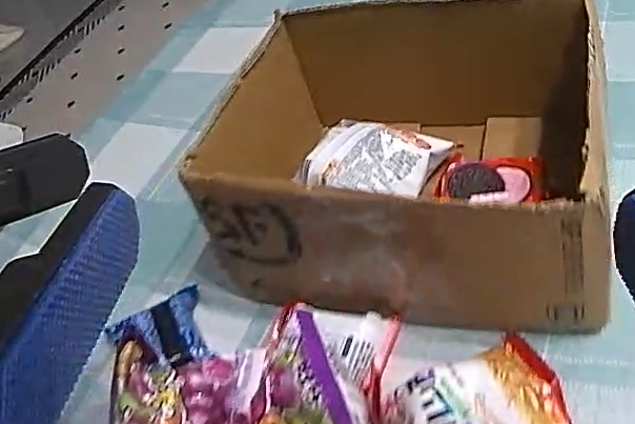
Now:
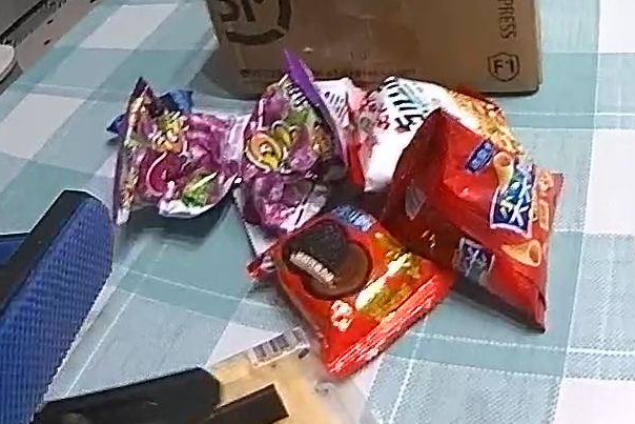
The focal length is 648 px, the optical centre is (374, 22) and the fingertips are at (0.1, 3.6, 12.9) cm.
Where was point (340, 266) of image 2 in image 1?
out of view
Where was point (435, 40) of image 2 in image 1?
[484, 290]
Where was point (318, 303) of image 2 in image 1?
out of view
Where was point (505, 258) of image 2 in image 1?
out of view
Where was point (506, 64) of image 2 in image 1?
[568, 314]
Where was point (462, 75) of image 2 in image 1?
[513, 321]
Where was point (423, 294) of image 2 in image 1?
out of view
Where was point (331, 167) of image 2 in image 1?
out of view
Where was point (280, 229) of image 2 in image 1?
out of view
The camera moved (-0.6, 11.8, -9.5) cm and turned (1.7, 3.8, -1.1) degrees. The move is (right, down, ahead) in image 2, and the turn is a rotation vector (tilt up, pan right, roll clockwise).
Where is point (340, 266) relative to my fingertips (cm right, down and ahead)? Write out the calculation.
Same point in image 1: out of view, so can't triangulate
Depth by eye ~ 26.1 cm
Right of the camera ~ -1.5 cm
Down from the camera ~ 10.3 cm
Offset = (right, down, depth) - fingertips = (-1.5, 10.3, 26.1) - (0.1, 3.6, 12.9) = (-1.6, 6.7, 13.2) cm
Between the fingers? no
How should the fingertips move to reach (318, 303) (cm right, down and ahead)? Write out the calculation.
Same point in image 1: out of view, so can't triangulate
Depth by eye ~ 25.1 cm
Right of the camera ~ -2.4 cm
Down from the camera ~ 11.7 cm
Offset = (right, down, depth) - fingertips = (-2.4, 11.7, 25.1) - (0.1, 3.6, 12.9) = (-2.5, 8.1, 12.2) cm
Between the fingers? no
